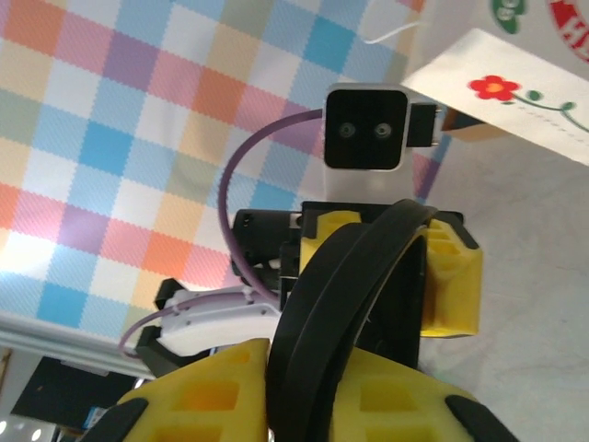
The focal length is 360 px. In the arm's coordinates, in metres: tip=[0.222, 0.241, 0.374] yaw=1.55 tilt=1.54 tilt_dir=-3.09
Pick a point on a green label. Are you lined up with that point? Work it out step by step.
Green label: pixel (506, 16)
Where the gripper would land if lowered straight down: right of the picture
Error right in the picture ≈ 0.126 m (measured parallel to the ground, though from here the point appears left of the landing spot)
Error up in the picture ≈ 0.228 m
Picture right, in the arm's axes = (cos(yaw), sin(yaw)) = (cos(1.55), sin(1.55)) = (0.021, 1.000)
Picture up, in the arm's axes = (-sin(yaw), cos(yaw)) = (-1.000, 0.021)
Move = error right × picture right + error up × picture up = 0.126 × (0.021, 1.000) + 0.228 × (-1.000, 0.021) = (-0.225, 0.131) m
Goal = tip + move = (0.222, 0.241) + (-0.225, 0.131) = (-0.003, 0.372) m
Distance to move = √((-0.225)² + 0.131²) = 0.260 m
Lined up (within 0.02 m)? 0.260 ≥ 0.02, so no
